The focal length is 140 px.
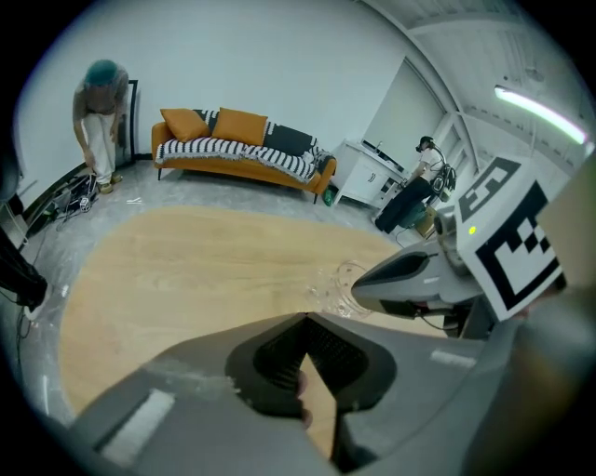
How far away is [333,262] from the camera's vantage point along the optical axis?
329 mm

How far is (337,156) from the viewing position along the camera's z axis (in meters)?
1.68

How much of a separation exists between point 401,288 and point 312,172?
4.327ft

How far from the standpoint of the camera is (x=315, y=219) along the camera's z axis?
1.32 meters

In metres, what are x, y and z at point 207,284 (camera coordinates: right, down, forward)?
(-0.145, 0.068, 0.186)

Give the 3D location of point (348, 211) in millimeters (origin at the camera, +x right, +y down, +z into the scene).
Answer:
(612, -384, 1769)

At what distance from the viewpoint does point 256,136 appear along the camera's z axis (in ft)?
3.91

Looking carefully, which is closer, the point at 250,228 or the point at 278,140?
the point at 250,228

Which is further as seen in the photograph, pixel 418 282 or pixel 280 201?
pixel 280 201

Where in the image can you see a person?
[98, 120]

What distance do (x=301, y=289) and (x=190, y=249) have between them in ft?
0.70

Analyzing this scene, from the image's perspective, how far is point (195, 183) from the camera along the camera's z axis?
1050 millimetres

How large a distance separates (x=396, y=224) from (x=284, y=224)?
6.243 ft

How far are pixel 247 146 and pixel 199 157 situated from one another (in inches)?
17.09

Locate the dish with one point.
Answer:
(344, 284)

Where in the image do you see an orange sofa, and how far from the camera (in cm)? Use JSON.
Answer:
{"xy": [244, 170], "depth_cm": 105.6}

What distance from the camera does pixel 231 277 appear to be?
0.692 ft

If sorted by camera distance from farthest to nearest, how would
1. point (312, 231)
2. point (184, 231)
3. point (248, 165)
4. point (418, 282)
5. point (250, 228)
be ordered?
point (248, 165), point (312, 231), point (250, 228), point (184, 231), point (418, 282)

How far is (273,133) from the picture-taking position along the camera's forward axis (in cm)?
131.0

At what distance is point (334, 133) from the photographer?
1488mm
